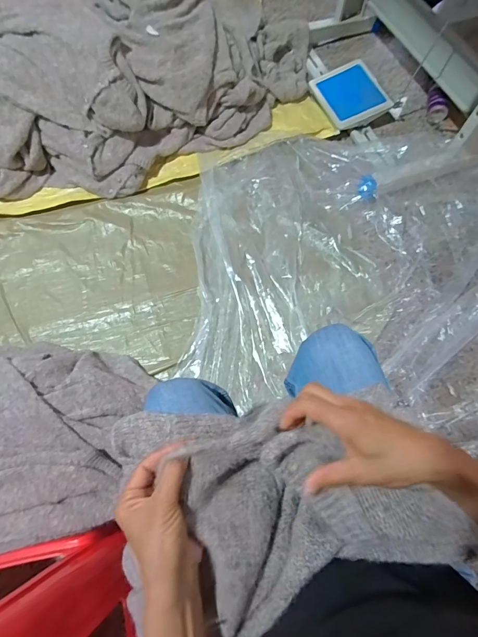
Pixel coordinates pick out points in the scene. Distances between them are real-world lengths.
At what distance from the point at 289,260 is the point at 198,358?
0.379m

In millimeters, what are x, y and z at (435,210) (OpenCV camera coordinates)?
(594, -328, 1043)

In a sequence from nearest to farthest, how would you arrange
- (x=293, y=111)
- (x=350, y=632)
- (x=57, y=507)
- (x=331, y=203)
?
(x=350, y=632)
(x=57, y=507)
(x=331, y=203)
(x=293, y=111)

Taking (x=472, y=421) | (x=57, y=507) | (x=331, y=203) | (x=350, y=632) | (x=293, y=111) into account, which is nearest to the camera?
(x=350, y=632)

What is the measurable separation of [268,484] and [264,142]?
1039 mm

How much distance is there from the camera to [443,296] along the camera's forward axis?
3.057 feet

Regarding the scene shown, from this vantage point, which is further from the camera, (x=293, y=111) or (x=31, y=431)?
(x=293, y=111)

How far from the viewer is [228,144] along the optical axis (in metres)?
1.108

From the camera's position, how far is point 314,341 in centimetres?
52.0

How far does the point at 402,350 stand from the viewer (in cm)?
88.8

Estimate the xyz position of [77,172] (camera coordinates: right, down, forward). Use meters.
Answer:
(-0.490, -0.445, 1.047)

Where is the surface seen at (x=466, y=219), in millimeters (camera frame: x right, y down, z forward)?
(652, -282, 984)

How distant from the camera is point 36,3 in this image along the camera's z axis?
3.165 ft

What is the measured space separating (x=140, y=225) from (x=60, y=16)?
0.599m

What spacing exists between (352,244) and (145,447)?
812 millimetres

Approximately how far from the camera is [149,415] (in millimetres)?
464

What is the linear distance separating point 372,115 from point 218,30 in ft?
1.762

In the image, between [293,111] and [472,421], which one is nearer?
[472,421]

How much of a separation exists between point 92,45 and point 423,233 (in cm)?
106.0

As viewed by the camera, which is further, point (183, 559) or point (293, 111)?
point (293, 111)

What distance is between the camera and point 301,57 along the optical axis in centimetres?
119.0

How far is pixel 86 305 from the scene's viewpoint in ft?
3.172

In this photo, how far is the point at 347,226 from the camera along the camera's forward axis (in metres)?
1.030
